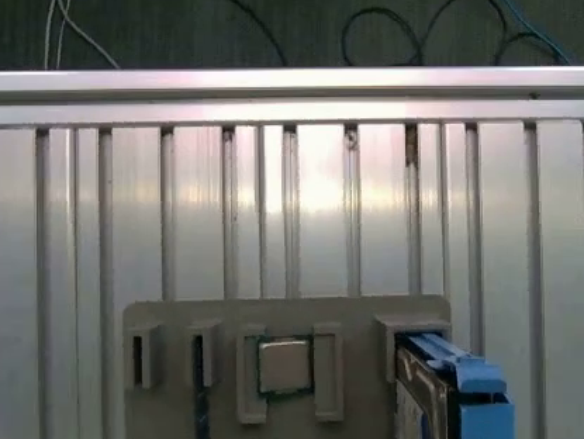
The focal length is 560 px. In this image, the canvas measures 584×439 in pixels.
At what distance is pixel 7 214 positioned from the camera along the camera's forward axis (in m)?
0.37

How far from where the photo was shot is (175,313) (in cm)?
35.5

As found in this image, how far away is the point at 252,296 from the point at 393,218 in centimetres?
10.4

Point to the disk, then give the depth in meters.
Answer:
[438, 400], 0.211 meters

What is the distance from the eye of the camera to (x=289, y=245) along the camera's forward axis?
36.8 cm

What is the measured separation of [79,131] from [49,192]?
4.4 cm

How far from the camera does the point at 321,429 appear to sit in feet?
1.13

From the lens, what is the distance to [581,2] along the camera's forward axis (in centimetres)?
122.8

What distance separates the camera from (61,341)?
0.36 meters

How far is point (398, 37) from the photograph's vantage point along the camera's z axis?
1.23m

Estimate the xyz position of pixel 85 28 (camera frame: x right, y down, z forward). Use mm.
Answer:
(-446, -412, 1267)

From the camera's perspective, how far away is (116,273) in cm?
36.7

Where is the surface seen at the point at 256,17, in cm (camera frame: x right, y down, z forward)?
(-7.4, -43.7, 124.6)

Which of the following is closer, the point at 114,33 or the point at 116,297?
the point at 116,297

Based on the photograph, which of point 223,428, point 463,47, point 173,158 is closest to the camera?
point 223,428

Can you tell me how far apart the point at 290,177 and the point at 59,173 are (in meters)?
0.15

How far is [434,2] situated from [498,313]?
1.05 meters

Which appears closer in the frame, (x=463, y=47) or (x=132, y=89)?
(x=132, y=89)
